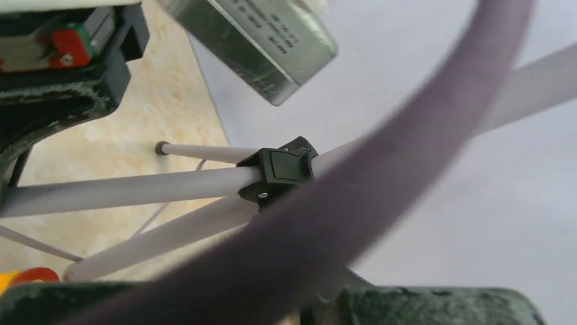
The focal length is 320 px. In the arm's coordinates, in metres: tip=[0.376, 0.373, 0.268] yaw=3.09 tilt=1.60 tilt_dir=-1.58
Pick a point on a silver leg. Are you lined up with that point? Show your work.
Silver leg: pixel (213, 222)
Spot straight below the gripper: (19, 324)
Gap right in the picture ≈ 0.009 m
Gap up in the picture ≈ 0.026 m
Picture right, in the arm's axes = (cos(yaw), sin(yaw)) = (cos(3.09), sin(3.09)) = (-0.999, 0.052)
Picture up, in the arm's axes = (-sin(yaw), cos(yaw)) = (-0.052, -0.999)
Move = gap right · picture right + gap up · picture up = 0.009 · (-0.999, 0.052) + 0.026 · (-0.052, -0.999) = (-0.010, -0.026) m
Target = tip + move = (0.376, 0.373) + (-0.010, -0.026) = (0.366, 0.347) m
Length of the move = √((-0.010)² + (-0.026)²) = 0.028 m
Lined up (within 0.02 m)? 0.028 ≥ 0.02, so no
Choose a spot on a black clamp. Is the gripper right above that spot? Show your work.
Black clamp: pixel (284, 162)
Spot straight below the gripper: (19, 324)
Gap right in the picture ≈ -0.014 m (measured parallel to the ground, though from here the point appears right of the landing spot)
Gap up in the picture ≈ 0.021 m
Picture right, in the arm's axes = (cos(yaw), sin(yaw)) = (cos(3.09), sin(3.09)) = (-0.999, 0.052)
Picture up, in the arm's axes = (-sin(yaw), cos(yaw)) = (-0.052, -0.999)
Move = gap right · picture right + gap up · picture up = -0.014 · (-0.999, 0.052) + 0.021 · (-0.052, -0.999) = (0.013, -0.022) m
Target = tip + move = (0.376, 0.373) + (0.013, -0.022) = (0.389, 0.351) m
Length of the move = √(0.013² + (-0.022)²) = 0.026 m
Lined up (within 0.02 m)? 0.026 ≥ 0.02, so no
